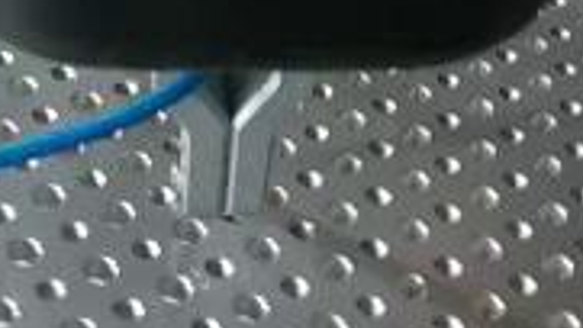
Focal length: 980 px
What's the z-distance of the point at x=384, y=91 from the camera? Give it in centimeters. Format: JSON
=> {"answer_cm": 32.1}
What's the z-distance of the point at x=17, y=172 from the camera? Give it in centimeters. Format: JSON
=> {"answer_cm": 26.3}
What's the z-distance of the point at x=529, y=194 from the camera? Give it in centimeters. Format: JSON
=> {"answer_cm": 30.3}
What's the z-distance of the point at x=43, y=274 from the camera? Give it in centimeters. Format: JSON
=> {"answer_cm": 24.3}
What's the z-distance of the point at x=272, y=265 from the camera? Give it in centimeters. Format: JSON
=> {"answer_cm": 26.3}
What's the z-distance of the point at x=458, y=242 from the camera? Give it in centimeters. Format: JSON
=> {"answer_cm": 28.3}
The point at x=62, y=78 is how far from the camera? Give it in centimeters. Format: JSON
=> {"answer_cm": 29.7}
